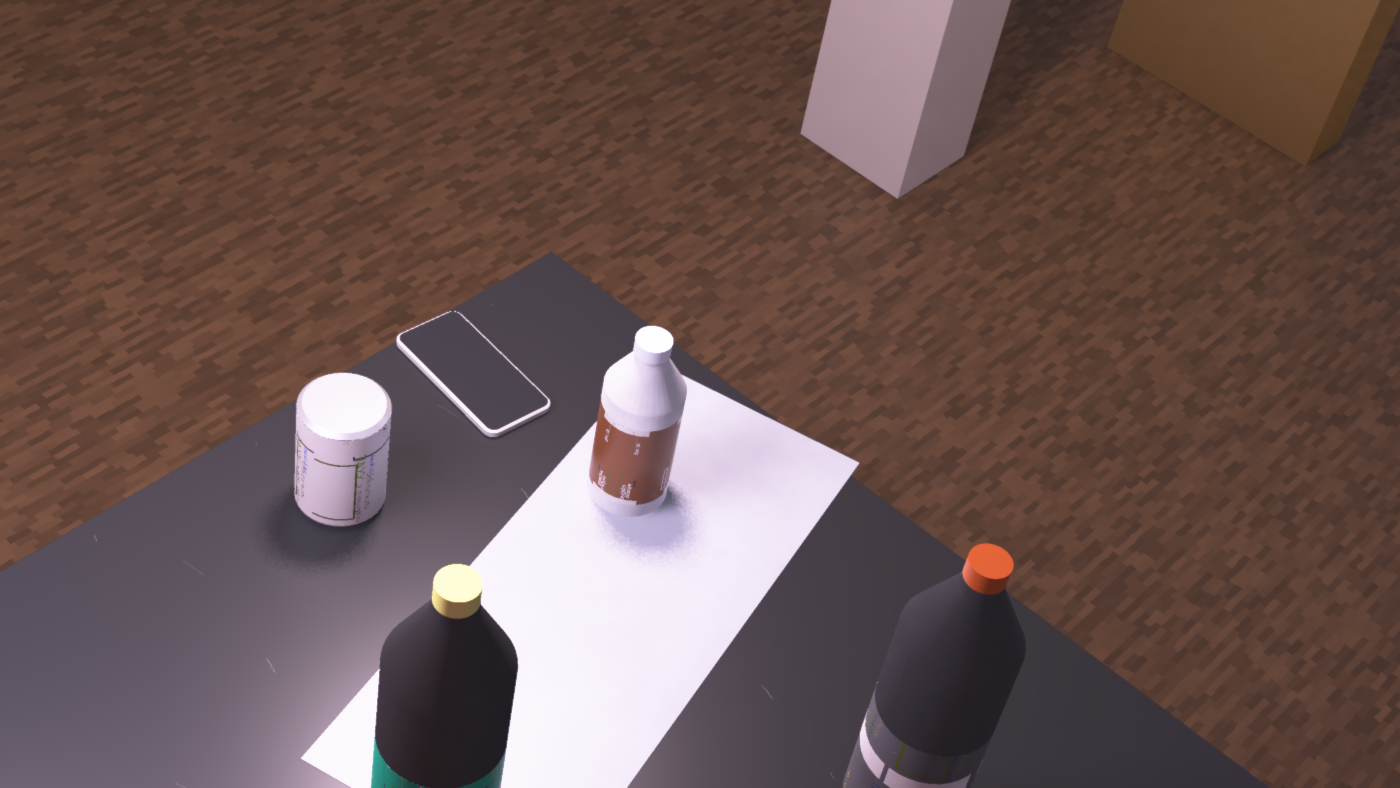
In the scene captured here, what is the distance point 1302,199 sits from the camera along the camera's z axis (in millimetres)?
3281

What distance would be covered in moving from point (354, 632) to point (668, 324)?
126.6cm

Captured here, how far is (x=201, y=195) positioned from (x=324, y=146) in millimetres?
203

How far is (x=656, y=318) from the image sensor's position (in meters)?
2.867

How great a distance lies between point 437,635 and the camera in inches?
51.46

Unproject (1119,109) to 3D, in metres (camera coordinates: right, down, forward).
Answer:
(0.669, -0.453, 3.377)

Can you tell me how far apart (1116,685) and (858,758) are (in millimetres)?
307

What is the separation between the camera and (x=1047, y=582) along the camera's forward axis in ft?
8.643

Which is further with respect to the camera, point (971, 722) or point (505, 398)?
point (505, 398)

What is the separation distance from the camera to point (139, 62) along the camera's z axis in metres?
3.087

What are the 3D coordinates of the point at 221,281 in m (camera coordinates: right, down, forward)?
(-0.630, -0.148, 2.790)

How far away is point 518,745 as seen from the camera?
1597mm

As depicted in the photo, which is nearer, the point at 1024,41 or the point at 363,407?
the point at 363,407

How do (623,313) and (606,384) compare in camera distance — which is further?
(623,313)

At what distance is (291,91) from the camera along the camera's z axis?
309.3cm

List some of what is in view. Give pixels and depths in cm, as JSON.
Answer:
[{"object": "can", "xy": [342, 449], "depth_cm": 165.3}]

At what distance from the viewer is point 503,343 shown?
190.1 cm

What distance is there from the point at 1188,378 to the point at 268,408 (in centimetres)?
125.5
